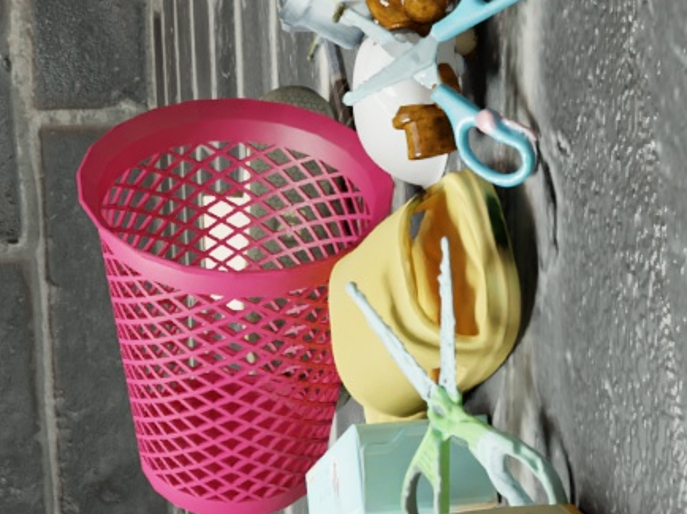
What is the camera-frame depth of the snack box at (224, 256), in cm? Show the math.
Opposite edges: (224, 197), (230, 309)
Actual span parallel to the image plane ≈ 9.3 cm
Span in pixels = √((230 - 224)² + (309 - 197)²) = 112 px
Focal length ≈ 1450 px
Distance from the camera = focal length × actual span / span in pixels = 1450 × 9.3 / 112 = 120.4 cm
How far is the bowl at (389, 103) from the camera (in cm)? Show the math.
Opposite edges: (370, 40), (411, 185)
Actual span parallel to the image plane ≈ 8.7 cm
Span in pixels = √((411 - 370)² + (185 - 40)²) = 151 px
Distance from the camera = focal length × actual span / span in pixels = 1450 × 8.7 / 151 = 83.5 cm
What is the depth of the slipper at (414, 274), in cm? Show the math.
Opposite edges: (420, 194), (420, 414)
Actual span parallel to the image plane ≈ 12.0 cm
Span in pixels = 414 - 194 = 220 px
Distance from the camera = focal length × actual span / span in pixels = 1450 × 12.0 / 220 = 79.1 cm
